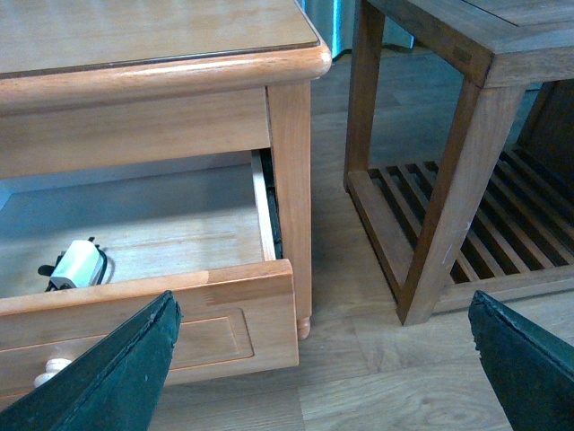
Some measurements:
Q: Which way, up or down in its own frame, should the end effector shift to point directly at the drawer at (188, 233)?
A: Down
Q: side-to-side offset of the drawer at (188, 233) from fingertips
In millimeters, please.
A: Left 123 millimeters
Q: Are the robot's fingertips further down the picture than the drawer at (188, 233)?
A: Yes
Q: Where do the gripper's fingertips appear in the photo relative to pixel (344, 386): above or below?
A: Above
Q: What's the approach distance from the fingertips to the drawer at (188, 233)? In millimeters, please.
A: ~275 millimeters
